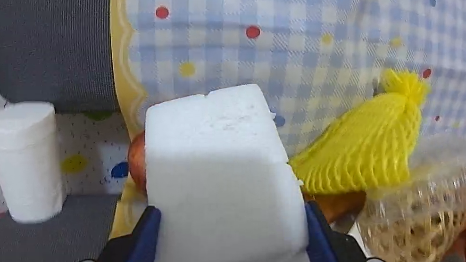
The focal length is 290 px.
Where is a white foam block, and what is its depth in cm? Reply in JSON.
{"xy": [221, 183], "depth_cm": 12.5}
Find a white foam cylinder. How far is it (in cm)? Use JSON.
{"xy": [22, 135], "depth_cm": 20.4}
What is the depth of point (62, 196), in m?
0.27
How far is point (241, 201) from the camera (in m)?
0.12
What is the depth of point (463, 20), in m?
0.29
